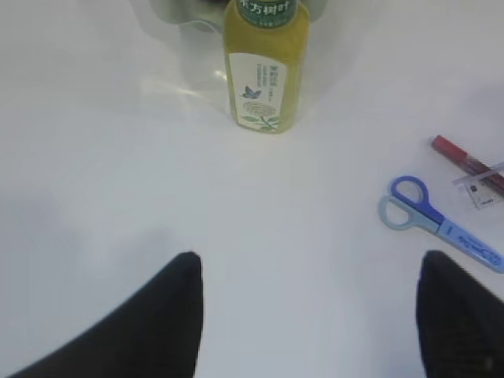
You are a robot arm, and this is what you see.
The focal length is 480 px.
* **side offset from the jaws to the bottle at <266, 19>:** 2.8 centimetres to the left.
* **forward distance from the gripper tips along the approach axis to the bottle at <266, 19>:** 22.7 centimetres.
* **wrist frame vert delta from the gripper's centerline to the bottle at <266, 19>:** 4.4 centimetres up.
